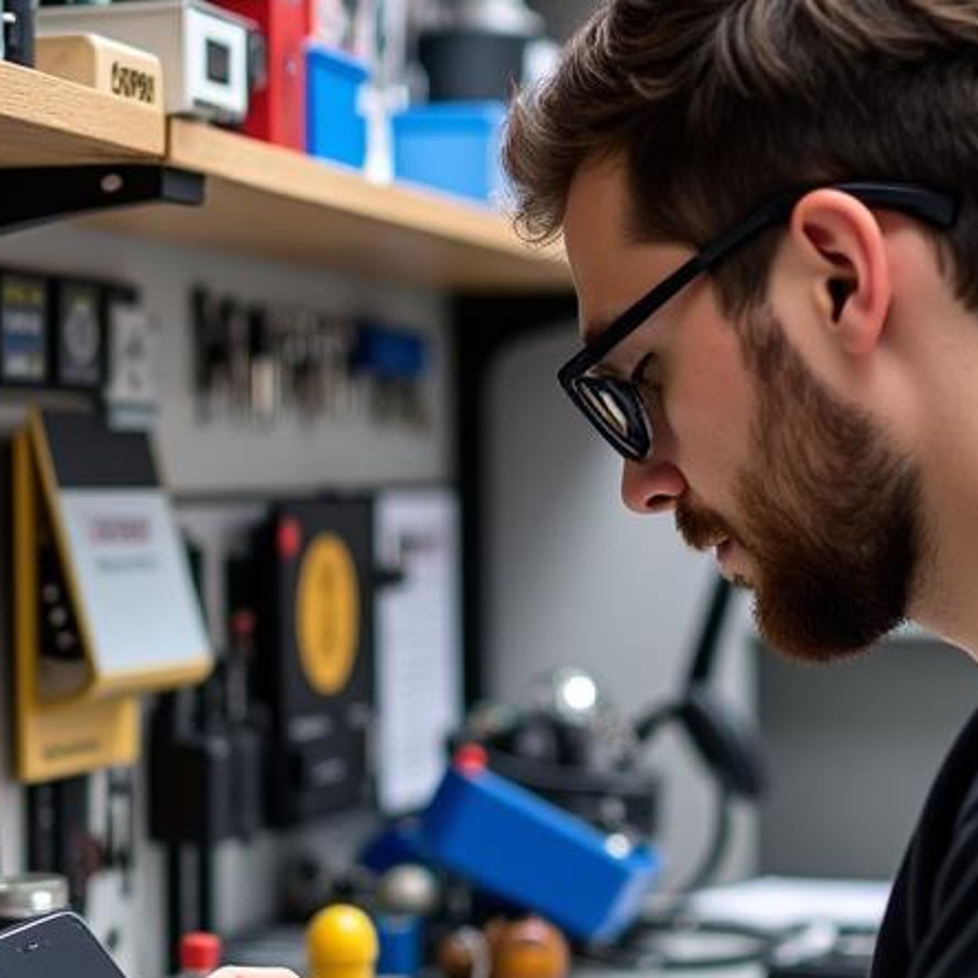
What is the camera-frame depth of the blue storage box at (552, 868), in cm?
248.4
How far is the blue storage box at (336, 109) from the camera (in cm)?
210.9
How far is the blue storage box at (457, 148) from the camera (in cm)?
248.4
